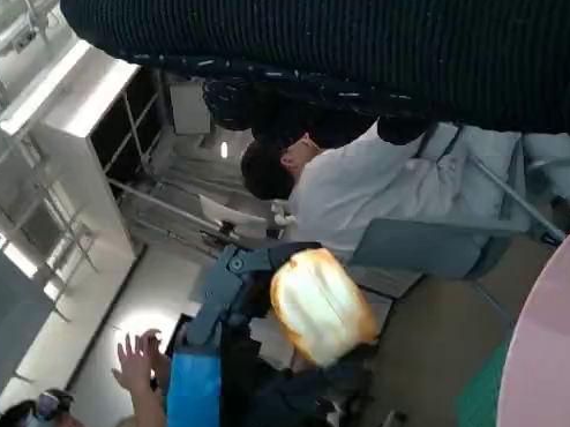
(1) quick q: pixel (377, 83) farther from cam than pixel (241, 308)? Return a boolean.
Solution: false
(2) Quick check: how far is pixel (413, 43) from pixel (443, 60)?
Solution: 0.6 centimeters
(3) So how far away from us is pixel (350, 49) in this picture?
Solution: 8.2 centimeters
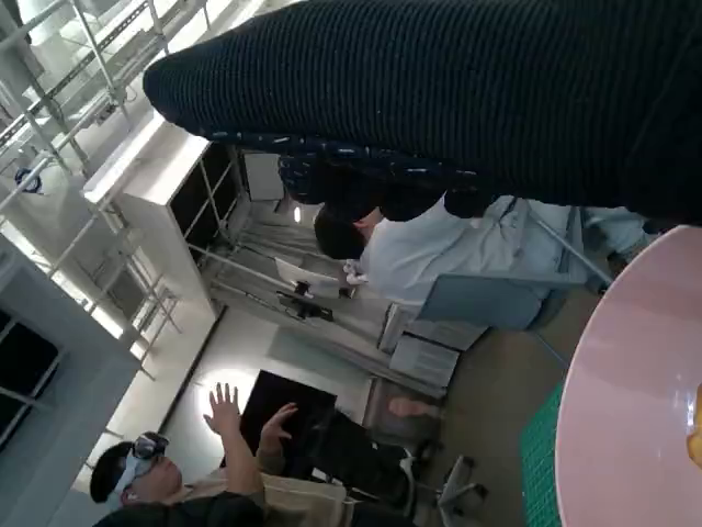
(4) quick q: pixel (159, 371) farther from cam than pixel (652, 508)? Return a boolean.
Solution: true
(5) Quick check: how far is pixel (343, 449) from pixel (652, 508)?
Solution: 250.9 centimeters
(6) So how far away from us is pixel (303, 249) in this picture?
Solution: 502.2 centimeters
